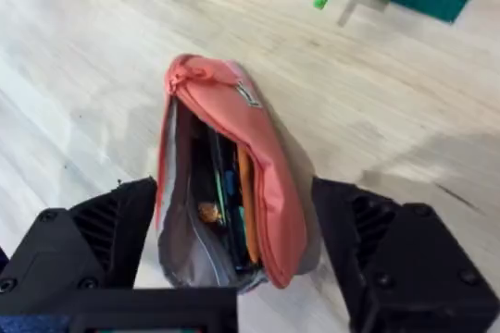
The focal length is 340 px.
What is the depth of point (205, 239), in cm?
30.6
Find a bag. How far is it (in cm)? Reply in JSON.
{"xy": [216, 116], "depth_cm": 26.6}
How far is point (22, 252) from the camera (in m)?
0.12
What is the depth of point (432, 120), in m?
0.27
